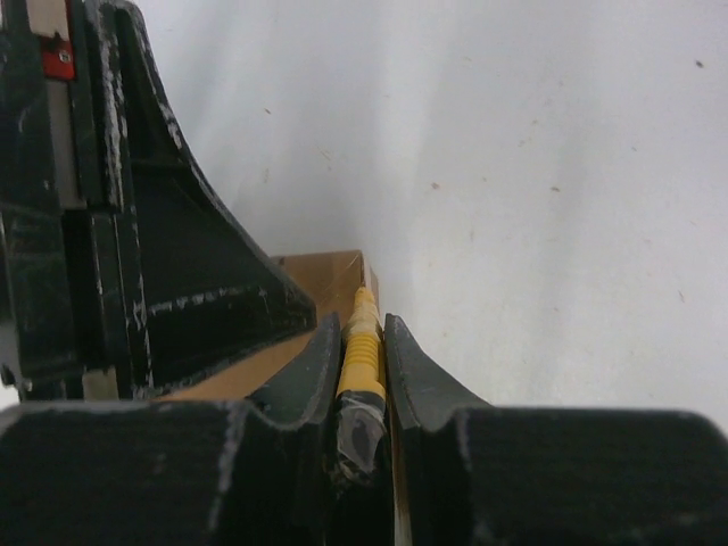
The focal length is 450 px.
- Is the yellow-and-black utility knife near (362, 354) less than 60 mm from the camera?
- No.
- Looking at this photo, what's the depth of pixel (480, 308)?
- About 246 mm.
- Does pixel (375, 439) appear deeper in the image than pixel (617, 79)?
- No.
